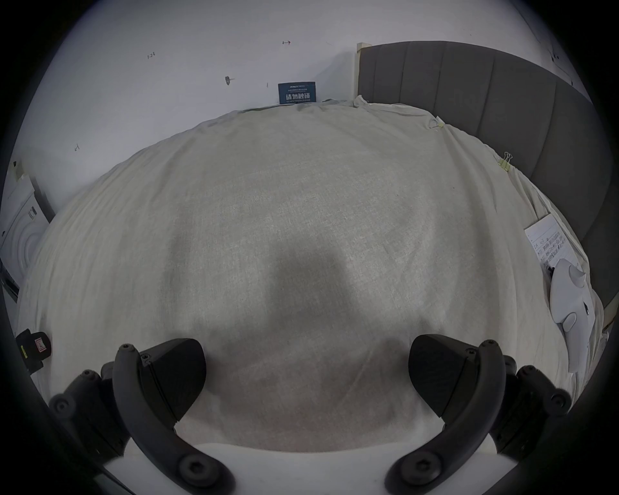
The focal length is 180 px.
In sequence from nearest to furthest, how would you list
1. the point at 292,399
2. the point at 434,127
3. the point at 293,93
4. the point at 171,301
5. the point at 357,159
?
the point at 292,399 < the point at 171,301 < the point at 357,159 < the point at 434,127 < the point at 293,93

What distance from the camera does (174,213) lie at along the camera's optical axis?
151mm

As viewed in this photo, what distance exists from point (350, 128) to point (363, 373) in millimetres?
355

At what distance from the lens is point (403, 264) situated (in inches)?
4.36

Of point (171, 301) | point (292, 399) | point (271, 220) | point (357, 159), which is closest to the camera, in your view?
point (292, 399)

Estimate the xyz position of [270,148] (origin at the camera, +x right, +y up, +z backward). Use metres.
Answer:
(-0.057, 0.142, -0.232)

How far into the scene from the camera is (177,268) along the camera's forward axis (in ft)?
0.372

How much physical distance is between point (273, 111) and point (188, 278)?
0.600m

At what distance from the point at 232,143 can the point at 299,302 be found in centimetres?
30.2

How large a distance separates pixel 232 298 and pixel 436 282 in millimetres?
130

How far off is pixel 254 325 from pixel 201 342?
0.114 feet

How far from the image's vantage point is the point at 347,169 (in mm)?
180

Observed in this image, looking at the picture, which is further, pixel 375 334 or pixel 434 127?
pixel 434 127

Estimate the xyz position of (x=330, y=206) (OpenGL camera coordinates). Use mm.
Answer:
(16, 33, -145)

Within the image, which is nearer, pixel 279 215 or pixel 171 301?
pixel 171 301

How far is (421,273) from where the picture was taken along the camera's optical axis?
106 mm

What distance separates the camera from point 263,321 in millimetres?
93

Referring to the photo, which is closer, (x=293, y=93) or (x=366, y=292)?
(x=366, y=292)

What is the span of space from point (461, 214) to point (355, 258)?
125 millimetres

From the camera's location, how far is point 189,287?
4.11 inches

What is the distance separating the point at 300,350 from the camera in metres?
0.084

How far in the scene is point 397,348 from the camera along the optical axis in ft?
0.264

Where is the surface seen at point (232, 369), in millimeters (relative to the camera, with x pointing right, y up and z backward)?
(-40, -63, -77)
